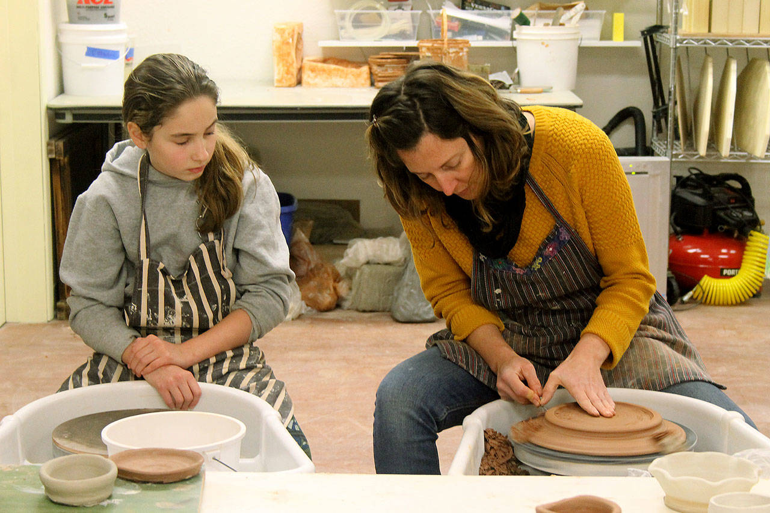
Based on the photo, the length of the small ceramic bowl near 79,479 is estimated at 0.11 meters.
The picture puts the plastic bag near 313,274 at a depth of 4.96 meters.
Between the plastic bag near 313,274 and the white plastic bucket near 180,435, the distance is 2.69 meters.
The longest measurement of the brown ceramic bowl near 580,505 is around 0.12 meters.
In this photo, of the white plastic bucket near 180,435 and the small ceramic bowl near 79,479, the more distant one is the white plastic bucket.
